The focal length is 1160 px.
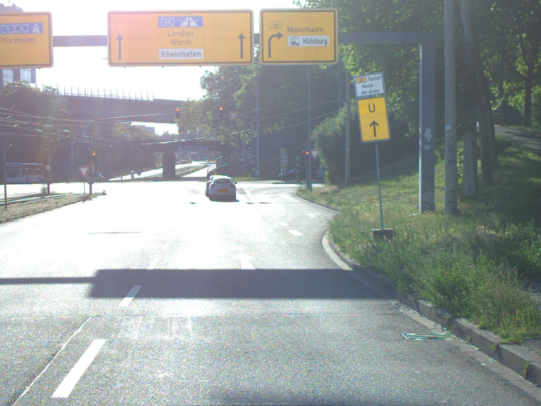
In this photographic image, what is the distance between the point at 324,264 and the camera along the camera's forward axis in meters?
21.5

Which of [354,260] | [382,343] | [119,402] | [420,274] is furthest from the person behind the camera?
[354,260]

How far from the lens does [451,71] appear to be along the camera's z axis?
129 feet

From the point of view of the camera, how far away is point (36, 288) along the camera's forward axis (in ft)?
54.5

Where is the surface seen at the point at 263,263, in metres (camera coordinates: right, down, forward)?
(-0.14, 1.12, 21.48)

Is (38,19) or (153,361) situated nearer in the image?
(153,361)

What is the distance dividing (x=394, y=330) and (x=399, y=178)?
6059 cm

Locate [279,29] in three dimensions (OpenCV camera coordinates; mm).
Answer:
(267, -5313, 35752)

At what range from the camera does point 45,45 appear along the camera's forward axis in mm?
35561

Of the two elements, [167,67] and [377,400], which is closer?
[377,400]

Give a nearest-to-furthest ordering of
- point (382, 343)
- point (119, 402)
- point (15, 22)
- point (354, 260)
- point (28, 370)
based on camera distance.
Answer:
point (119, 402), point (28, 370), point (382, 343), point (354, 260), point (15, 22)

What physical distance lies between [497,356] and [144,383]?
322 cm

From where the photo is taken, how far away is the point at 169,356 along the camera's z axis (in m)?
10.1

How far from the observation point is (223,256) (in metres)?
23.5

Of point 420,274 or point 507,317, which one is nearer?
point 507,317

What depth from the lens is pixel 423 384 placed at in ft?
28.5

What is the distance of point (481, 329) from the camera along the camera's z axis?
1114 cm

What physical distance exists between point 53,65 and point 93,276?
18073 millimetres

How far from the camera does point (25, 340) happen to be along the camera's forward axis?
11.1m

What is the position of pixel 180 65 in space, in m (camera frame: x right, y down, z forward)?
(-2.79, -4.23, 35.76)

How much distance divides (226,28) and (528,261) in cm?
2190

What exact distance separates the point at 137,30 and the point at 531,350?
90.1 feet

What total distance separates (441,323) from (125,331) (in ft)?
11.4
